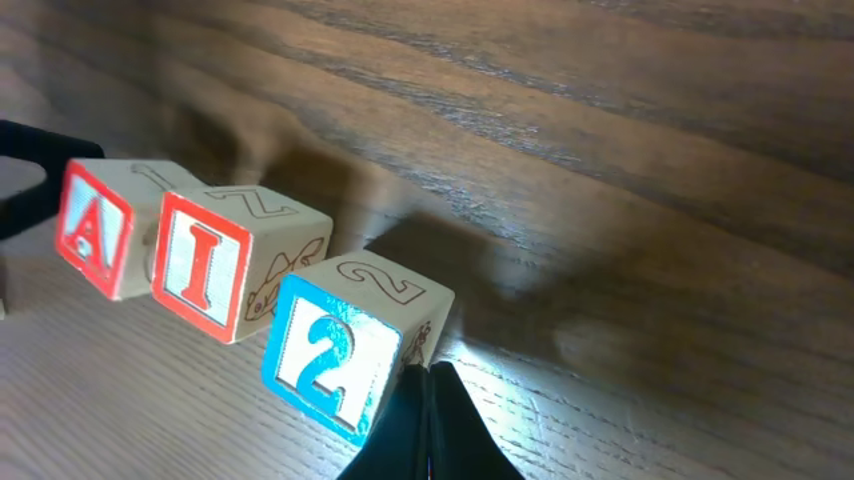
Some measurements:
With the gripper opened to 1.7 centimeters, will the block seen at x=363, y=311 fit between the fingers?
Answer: nope
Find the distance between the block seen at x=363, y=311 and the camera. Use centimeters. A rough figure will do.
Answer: 8 centimeters
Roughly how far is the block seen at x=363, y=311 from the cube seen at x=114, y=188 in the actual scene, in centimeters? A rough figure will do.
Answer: 8 centimeters
